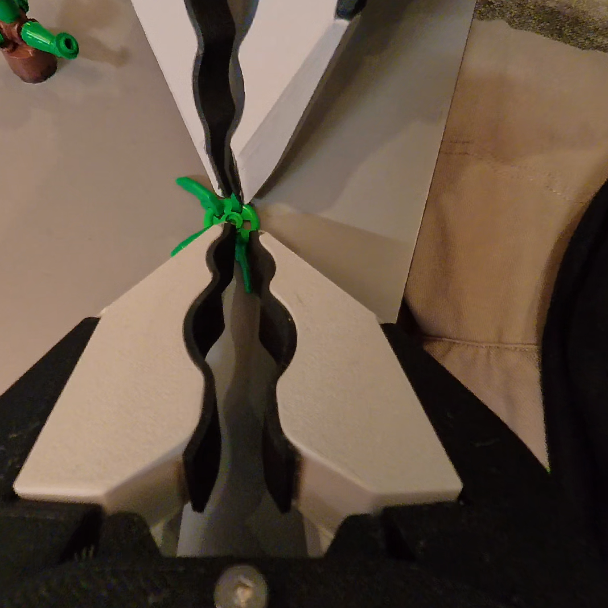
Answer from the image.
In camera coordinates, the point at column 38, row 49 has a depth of 13.4 centimetres.
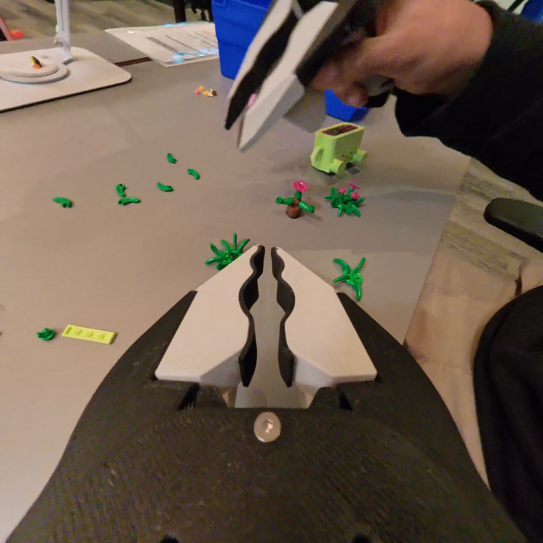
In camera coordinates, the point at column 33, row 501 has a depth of 11.4 centimetres.
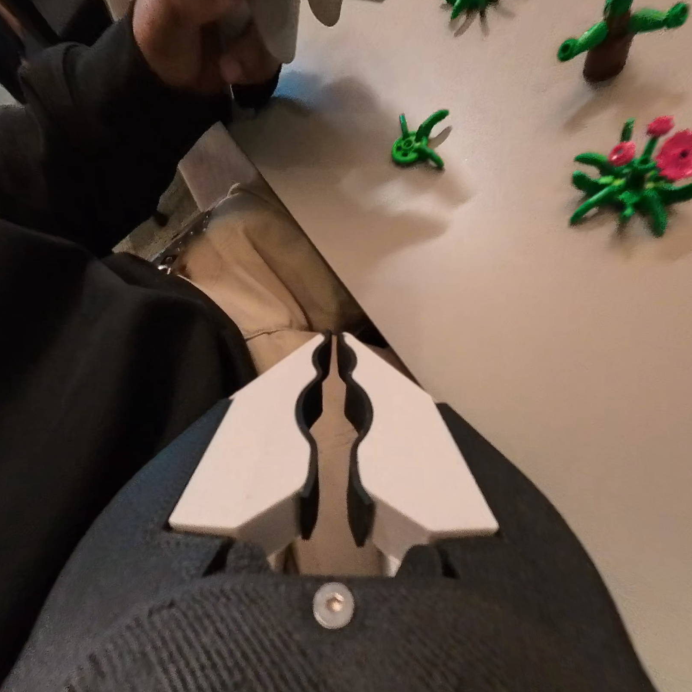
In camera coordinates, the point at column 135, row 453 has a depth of 13.9 centimetres.
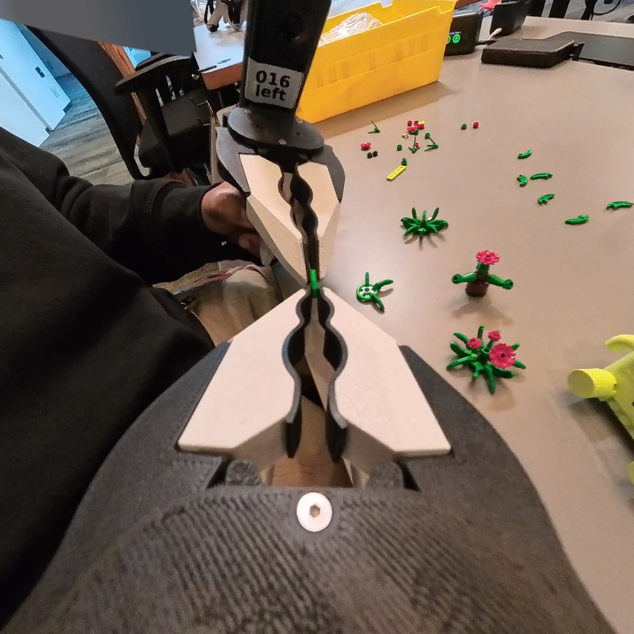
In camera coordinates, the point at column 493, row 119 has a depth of 40.0 centimetres.
